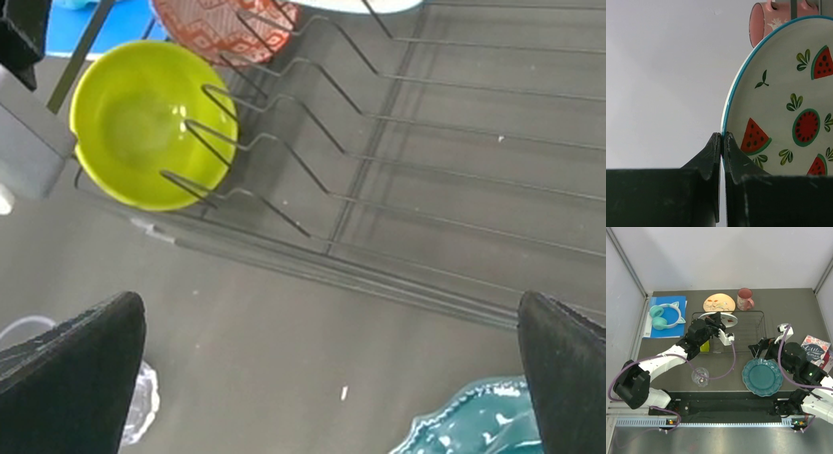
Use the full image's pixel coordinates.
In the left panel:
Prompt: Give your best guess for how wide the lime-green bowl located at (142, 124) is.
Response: 4.3 inches

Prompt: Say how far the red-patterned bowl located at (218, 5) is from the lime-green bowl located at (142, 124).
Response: 4.1 inches

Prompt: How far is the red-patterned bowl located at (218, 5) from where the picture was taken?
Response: 17.9 inches

